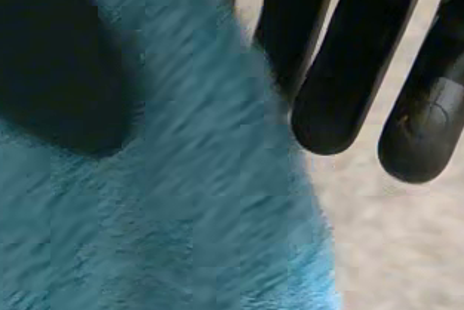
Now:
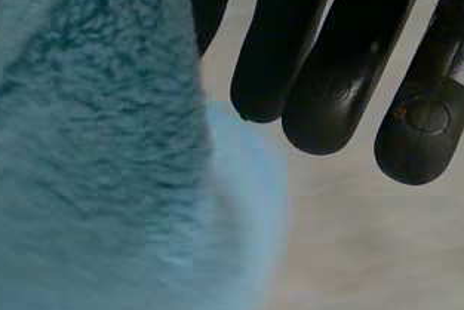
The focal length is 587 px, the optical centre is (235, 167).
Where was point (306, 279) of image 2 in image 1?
out of view
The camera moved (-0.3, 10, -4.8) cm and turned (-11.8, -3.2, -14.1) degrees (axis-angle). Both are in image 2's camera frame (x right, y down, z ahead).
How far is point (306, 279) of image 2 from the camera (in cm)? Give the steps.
In image 1: out of view, so can't triangulate
Depth ≈ 63.0 cm
